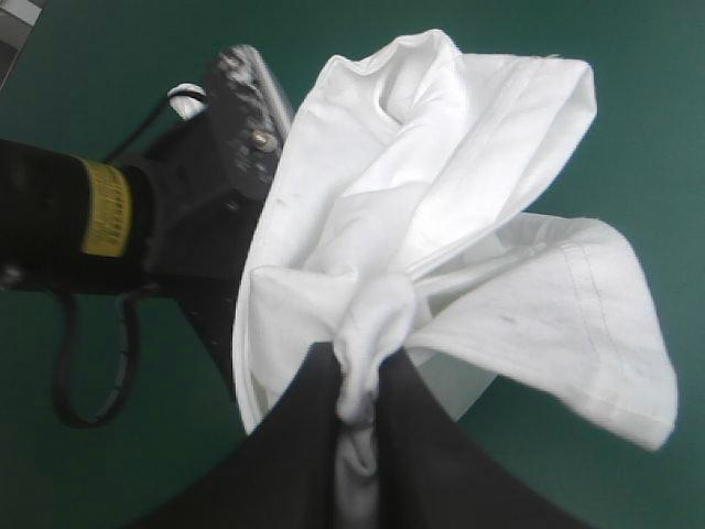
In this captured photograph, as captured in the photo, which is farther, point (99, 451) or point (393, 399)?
point (99, 451)

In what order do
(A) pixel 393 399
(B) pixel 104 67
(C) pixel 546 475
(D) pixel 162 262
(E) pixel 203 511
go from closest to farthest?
(E) pixel 203 511
(A) pixel 393 399
(D) pixel 162 262
(C) pixel 546 475
(B) pixel 104 67

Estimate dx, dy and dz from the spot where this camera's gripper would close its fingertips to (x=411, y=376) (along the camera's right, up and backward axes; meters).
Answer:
(0.010, 0.007, 0.022)

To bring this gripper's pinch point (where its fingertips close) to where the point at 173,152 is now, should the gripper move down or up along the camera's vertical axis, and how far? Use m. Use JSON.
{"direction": "up", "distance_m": 0.070}

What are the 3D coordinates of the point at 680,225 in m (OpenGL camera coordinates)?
(0.181, 0.007, -0.302)

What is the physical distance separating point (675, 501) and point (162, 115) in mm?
486

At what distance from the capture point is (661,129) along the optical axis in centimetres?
32.0

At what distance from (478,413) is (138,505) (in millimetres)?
273

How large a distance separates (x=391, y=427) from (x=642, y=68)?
33.0 cm

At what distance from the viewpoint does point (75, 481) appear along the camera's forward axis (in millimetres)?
451

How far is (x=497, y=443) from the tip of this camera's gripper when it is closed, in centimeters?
22.3

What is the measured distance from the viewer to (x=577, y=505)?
0.939ft

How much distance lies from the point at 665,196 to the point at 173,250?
266 millimetres

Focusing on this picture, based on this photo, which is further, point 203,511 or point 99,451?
point 99,451

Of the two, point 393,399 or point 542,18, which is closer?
point 393,399

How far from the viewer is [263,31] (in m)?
0.489

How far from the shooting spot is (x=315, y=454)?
3.02 inches

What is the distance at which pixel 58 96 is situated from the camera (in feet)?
1.992

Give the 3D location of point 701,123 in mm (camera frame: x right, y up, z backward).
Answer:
(198, 65, -311)

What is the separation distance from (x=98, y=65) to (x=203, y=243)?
1.467ft

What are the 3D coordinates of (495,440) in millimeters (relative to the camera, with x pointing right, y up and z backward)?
(82, -115, -313)

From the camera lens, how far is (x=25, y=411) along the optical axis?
1.637 feet

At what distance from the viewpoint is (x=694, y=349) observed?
0.284 m

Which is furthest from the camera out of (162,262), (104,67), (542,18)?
(104,67)

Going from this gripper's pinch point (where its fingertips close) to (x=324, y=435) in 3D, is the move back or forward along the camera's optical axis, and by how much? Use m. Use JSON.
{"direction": "back", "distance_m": 0.040}

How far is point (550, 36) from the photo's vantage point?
1.204 feet

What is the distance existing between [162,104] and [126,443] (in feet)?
0.939
